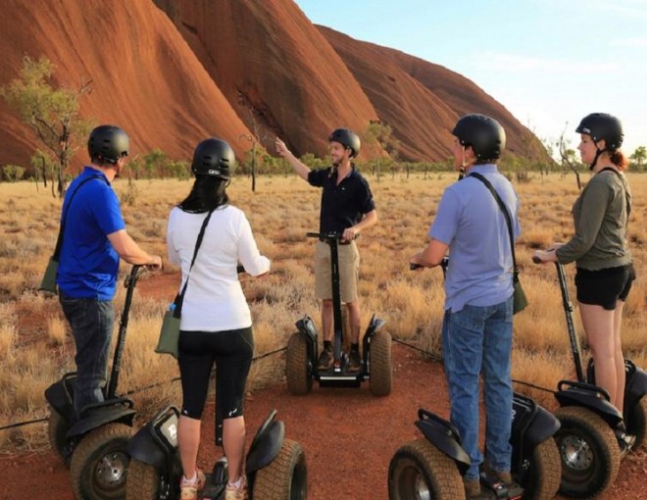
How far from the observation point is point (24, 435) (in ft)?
14.7

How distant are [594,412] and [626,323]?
4337 mm

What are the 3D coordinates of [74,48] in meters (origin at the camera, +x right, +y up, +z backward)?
(-27.78, 22.43, -62.66)

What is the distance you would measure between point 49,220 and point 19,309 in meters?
11.6

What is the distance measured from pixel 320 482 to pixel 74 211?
243 centimetres

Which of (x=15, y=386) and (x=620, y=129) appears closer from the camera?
(x=620, y=129)

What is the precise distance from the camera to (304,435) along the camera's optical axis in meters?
4.61

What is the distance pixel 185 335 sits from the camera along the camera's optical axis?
9.29ft

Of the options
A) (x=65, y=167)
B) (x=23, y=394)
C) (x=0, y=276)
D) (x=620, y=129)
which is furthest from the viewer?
(x=65, y=167)

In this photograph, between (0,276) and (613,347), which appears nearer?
(613,347)

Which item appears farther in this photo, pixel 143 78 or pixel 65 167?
pixel 143 78

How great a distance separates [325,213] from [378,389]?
68.3 inches

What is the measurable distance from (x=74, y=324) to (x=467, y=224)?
2.46m

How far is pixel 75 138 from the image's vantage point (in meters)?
32.1

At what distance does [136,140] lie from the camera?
63500 mm

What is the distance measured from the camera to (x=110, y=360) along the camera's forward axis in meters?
6.27

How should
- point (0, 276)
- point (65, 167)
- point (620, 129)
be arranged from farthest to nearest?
point (65, 167), point (0, 276), point (620, 129)

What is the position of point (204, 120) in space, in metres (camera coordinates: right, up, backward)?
(-15.09, 16.46, -71.31)

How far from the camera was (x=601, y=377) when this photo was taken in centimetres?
377

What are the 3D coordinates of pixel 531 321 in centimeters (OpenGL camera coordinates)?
(267, -91, -722)

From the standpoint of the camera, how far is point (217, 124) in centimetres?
7175

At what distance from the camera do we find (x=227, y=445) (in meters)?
2.97

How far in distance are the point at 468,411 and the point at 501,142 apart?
1.46 metres
